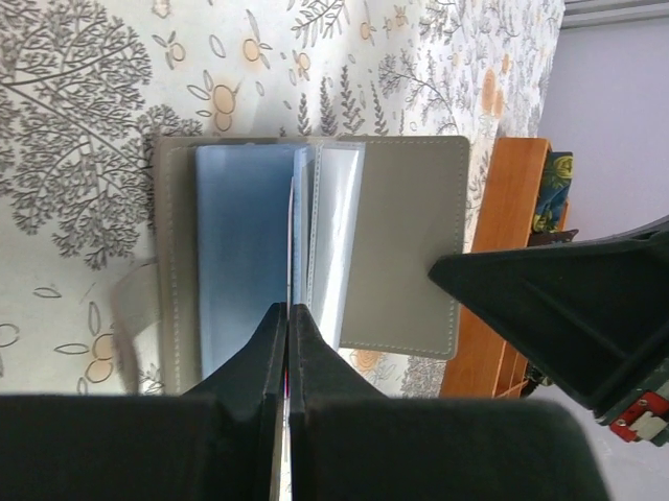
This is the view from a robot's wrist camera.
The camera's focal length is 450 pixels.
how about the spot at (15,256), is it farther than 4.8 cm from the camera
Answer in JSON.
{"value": true}
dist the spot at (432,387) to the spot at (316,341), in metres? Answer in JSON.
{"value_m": 0.364}
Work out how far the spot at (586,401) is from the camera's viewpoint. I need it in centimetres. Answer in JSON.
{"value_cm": 17.5}
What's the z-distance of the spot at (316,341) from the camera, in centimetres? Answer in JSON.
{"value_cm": 10.7}
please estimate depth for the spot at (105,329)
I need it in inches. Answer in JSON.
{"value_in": 5.4}
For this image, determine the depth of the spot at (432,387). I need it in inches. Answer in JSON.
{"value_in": 17.3}
